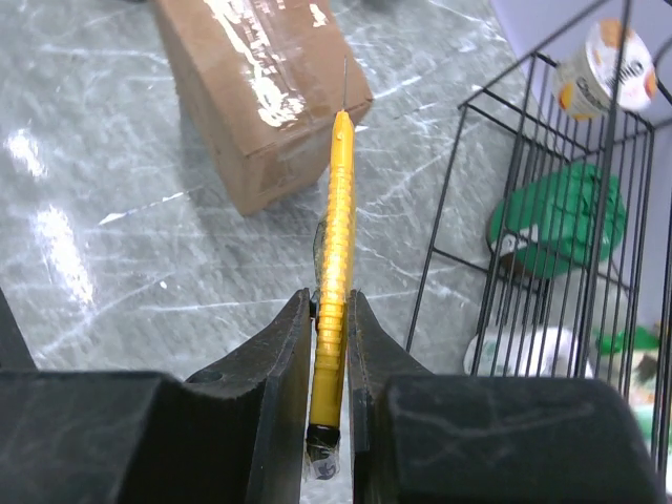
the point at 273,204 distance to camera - 0.479 m
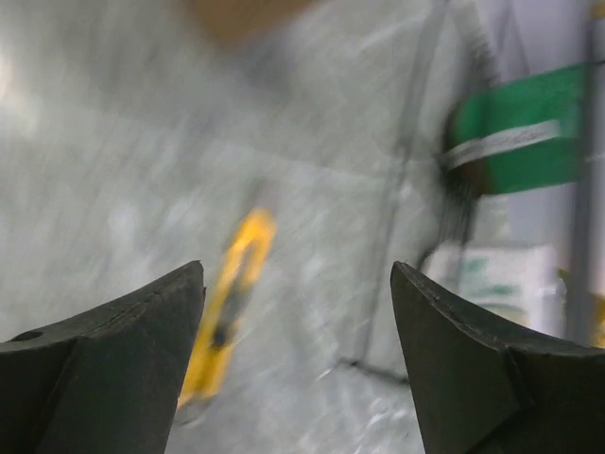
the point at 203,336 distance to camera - 0.220 m
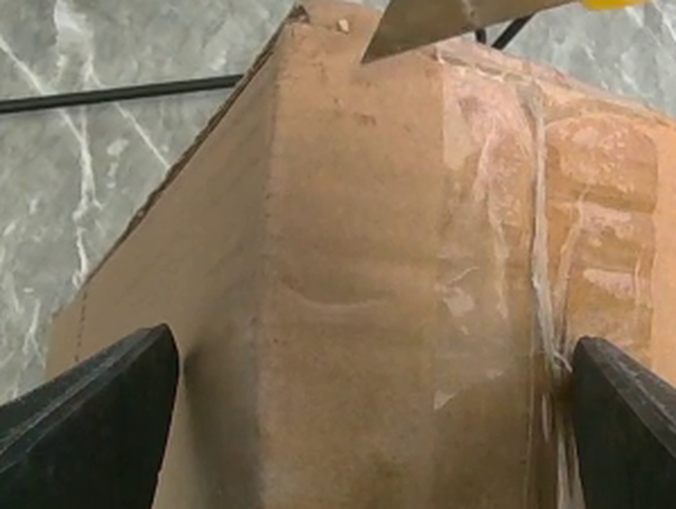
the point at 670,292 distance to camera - 0.159 m
